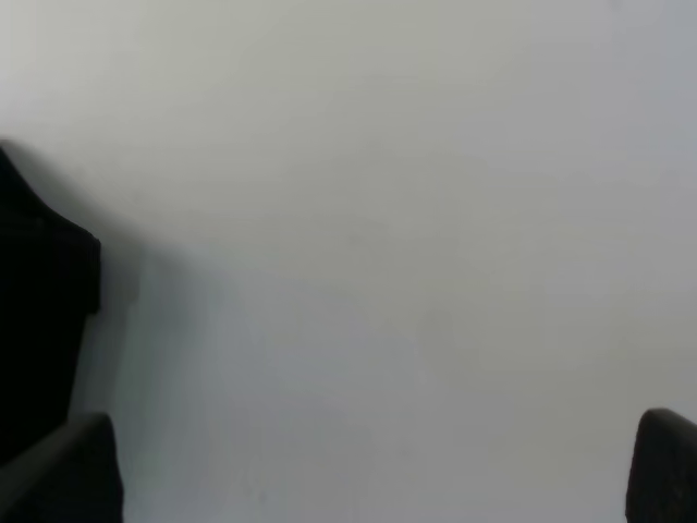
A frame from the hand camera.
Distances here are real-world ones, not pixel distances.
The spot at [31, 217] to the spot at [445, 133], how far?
Around 15.5 cm.

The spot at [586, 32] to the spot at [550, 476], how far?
Around 16.4 cm.

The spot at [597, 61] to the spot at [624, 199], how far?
Around 5.1 cm.

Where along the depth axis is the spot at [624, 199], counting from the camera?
24.2 cm from the camera.

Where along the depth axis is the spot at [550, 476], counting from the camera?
Roughly 24.8 cm from the viewpoint.

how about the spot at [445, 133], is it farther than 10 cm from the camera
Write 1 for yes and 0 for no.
1

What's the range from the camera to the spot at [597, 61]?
About 24.1 cm.

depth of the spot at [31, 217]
23.9 cm, roughly.

